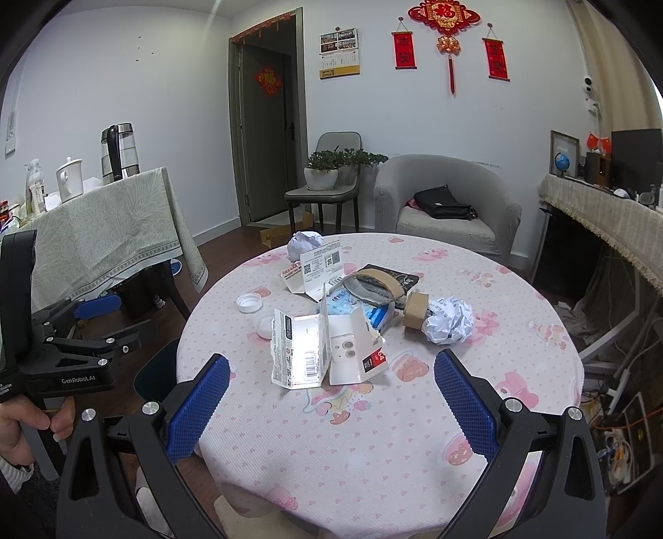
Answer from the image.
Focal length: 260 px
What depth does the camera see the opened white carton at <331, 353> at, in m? 0.217 m.
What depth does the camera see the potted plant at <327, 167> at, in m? 1.392 m.
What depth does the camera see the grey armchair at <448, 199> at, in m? 1.291 m.
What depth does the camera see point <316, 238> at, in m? 0.365 m.
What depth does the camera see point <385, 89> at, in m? 1.340 m.
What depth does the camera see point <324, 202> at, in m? 1.430 m.
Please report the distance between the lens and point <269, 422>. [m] 0.165 m.
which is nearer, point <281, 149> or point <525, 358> Point <525, 358>.
